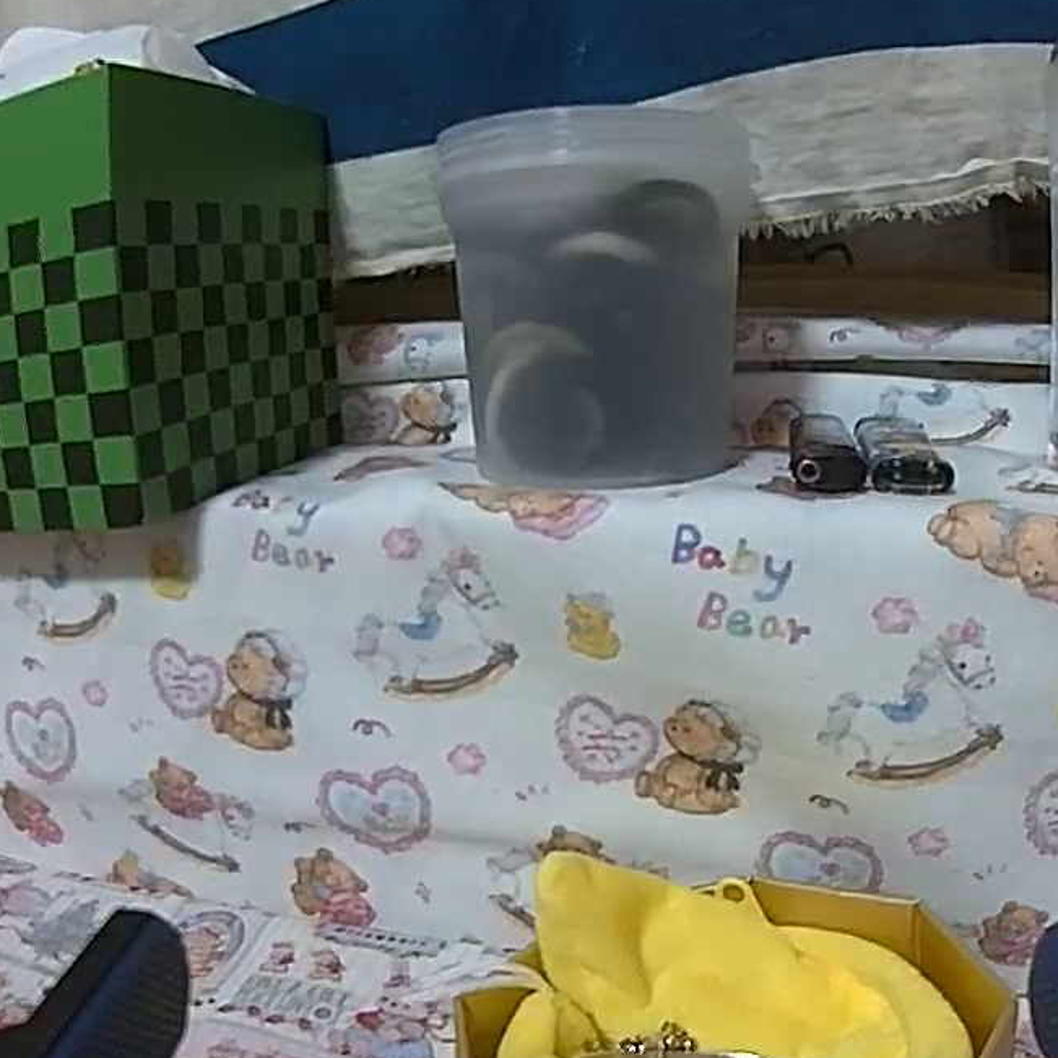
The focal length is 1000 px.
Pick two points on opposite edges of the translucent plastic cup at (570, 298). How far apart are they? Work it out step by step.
Physical size ~ 7.8 cm
Opposite edges: (460, 298), (735, 298)
Apparent size = 735 - 460 = 275 px
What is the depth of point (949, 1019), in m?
0.20
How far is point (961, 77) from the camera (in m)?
0.26
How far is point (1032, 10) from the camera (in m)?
0.26
